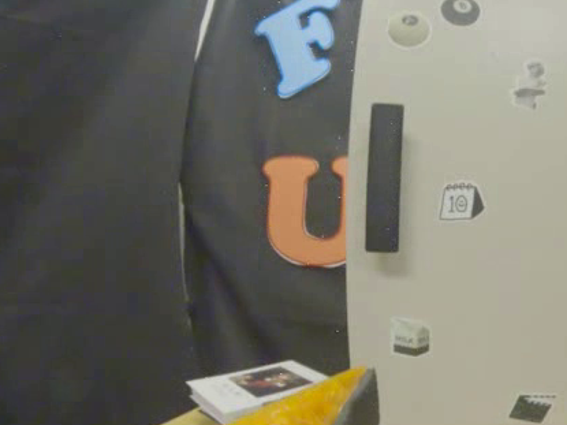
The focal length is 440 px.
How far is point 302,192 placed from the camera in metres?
1.13

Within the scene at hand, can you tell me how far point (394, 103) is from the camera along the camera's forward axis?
42.3cm

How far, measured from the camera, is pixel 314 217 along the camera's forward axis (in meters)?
1.10

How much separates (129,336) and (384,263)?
0.96 meters

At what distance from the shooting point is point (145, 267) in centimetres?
119.0

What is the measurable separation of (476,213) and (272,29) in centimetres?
111.1

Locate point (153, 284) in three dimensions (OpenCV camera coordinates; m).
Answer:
(-0.387, 0.225, 1.200)

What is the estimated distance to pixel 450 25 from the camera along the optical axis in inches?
16.08

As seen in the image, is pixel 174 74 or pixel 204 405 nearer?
pixel 204 405

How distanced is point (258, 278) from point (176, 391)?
19.60 inches

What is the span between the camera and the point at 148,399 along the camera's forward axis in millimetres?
1134

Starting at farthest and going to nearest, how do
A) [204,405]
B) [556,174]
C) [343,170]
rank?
1. [343,170]
2. [204,405]
3. [556,174]

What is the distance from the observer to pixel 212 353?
1248mm

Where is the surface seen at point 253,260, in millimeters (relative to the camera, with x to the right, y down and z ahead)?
(-86, 143, 1177)

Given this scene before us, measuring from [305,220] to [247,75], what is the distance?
1.770 ft

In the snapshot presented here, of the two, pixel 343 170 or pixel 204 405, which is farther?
pixel 343 170

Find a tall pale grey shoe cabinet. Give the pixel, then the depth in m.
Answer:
(517,249), 0.390 m

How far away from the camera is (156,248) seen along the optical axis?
121.8 centimetres

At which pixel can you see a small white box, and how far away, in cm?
[253, 386], 82.1 cm

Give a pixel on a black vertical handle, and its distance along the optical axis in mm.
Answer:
[384, 178], 414 mm
